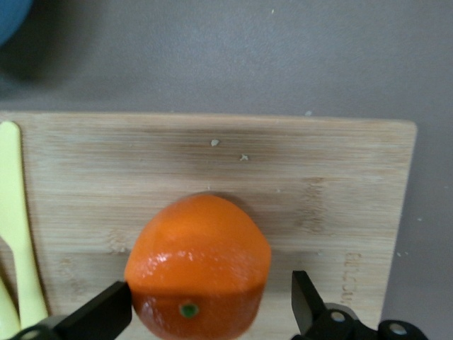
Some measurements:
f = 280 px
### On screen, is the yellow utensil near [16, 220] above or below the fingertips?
above

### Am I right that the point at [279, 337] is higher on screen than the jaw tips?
no

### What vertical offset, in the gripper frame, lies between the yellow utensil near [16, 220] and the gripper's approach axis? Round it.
up 3 cm

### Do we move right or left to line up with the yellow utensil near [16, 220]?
left

